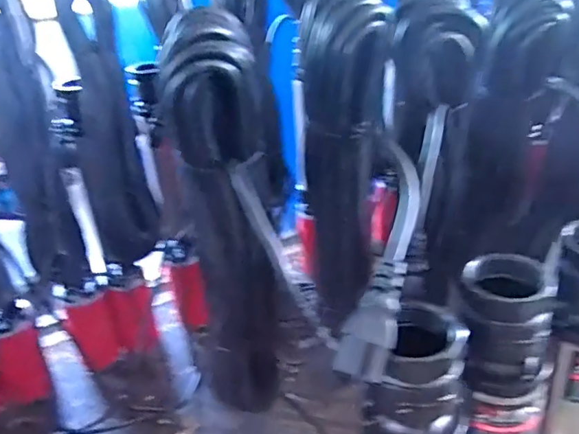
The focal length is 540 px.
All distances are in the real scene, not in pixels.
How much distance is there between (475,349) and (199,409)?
0.677 m

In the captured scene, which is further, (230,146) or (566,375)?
(566,375)

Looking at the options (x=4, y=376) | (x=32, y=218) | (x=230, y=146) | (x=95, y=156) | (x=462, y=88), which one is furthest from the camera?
(x=4, y=376)

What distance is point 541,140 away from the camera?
0.592 metres

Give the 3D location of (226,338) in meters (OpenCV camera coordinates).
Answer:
(-0.052, 0.101, 0.457)

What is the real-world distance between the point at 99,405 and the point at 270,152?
74.8 centimetres

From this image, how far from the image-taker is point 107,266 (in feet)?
3.167

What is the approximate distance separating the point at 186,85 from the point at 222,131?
0.134ft

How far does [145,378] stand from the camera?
1042 mm

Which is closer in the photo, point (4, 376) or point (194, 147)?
point (194, 147)

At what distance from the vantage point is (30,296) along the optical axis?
0.937 meters

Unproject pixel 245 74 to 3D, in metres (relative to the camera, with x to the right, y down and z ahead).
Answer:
(-0.026, -0.084, 0.320)

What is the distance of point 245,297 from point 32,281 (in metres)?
0.633

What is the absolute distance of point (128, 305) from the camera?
3.468 ft

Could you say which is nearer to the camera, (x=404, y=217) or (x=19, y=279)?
(x=404, y=217)

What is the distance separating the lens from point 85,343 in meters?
1.030

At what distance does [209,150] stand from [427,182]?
15.2 cm

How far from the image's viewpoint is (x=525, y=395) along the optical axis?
35.4 cm

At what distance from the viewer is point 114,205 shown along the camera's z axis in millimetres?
923

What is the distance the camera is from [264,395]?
0.480 metres

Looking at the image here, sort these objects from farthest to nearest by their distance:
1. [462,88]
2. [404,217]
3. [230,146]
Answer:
[462,88] → [230,146] → [404,217]

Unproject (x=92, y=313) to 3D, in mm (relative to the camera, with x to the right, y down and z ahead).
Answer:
(-364, 179, 1027)

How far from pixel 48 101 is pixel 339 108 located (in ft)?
1.363
